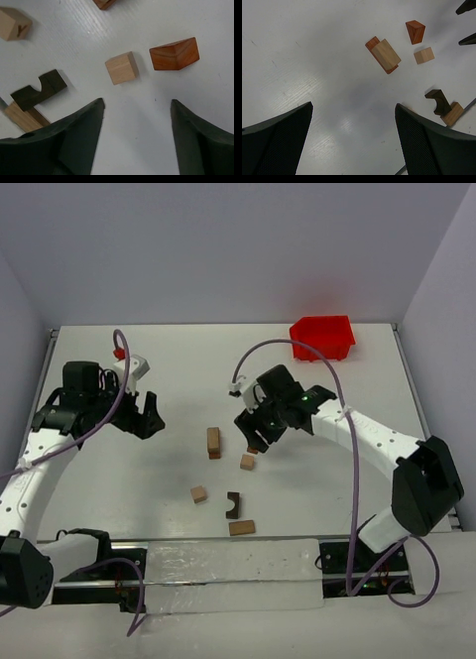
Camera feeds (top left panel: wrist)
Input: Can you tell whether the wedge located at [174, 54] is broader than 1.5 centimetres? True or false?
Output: true
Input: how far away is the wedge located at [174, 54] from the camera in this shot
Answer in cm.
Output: 20.6 centimetres
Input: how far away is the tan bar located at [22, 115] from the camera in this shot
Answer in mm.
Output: 266 millimetres
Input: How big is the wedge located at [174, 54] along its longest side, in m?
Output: 0.059 metres
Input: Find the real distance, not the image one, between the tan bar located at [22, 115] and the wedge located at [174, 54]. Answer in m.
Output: 0.234 metres
